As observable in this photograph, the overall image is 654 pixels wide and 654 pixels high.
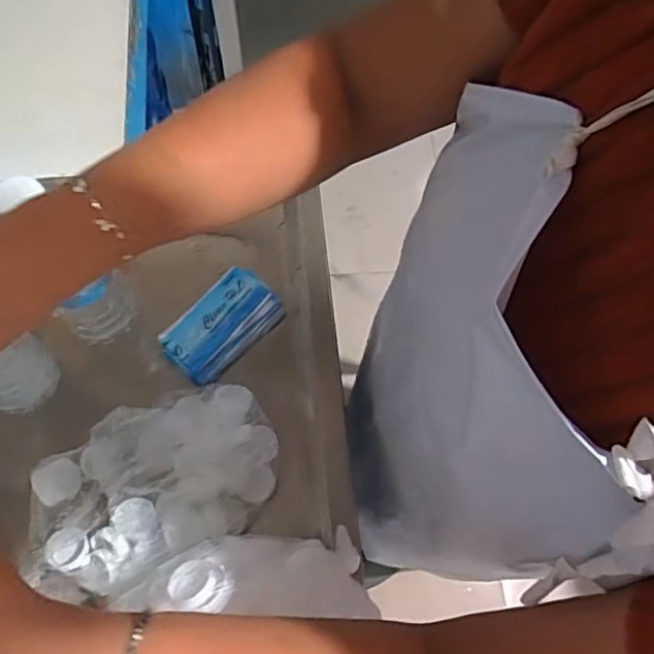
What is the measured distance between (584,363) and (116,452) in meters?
0.368

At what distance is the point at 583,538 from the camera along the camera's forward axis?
259mm

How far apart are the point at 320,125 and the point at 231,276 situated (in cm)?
23.8

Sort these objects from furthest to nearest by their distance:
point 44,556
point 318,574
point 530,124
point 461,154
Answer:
point 44,556 > point 318,574 > point 461,154 > point 530,124

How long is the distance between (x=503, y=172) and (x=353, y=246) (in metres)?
1.293

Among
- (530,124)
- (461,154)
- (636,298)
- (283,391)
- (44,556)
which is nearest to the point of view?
(636,298)

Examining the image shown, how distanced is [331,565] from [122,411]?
21.2 centimetres

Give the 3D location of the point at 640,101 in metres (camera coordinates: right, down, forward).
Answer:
(0.119, -0.086, 0.230)

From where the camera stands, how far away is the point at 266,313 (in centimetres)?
55.9

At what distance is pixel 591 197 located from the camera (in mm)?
252

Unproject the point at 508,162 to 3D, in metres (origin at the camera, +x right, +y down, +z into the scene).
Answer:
(0.087, -0.079, 0.290)

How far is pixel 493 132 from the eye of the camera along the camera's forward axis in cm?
30.1

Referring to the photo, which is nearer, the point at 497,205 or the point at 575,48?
the point at 575,48

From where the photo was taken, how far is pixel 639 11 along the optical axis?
0.231 meters

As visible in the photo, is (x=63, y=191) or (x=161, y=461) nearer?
(x=63, y=191)

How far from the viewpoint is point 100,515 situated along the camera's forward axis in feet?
1.608

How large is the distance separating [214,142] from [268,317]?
0.248 meters

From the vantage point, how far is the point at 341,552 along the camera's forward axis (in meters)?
0.432

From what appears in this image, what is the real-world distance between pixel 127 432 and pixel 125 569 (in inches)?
4.05

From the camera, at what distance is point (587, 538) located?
25.7 centimetres

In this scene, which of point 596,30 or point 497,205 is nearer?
point 596,30

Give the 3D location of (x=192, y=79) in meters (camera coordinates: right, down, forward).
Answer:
(-0.362, -0.664, 1.621)

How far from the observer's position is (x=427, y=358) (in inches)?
13.98
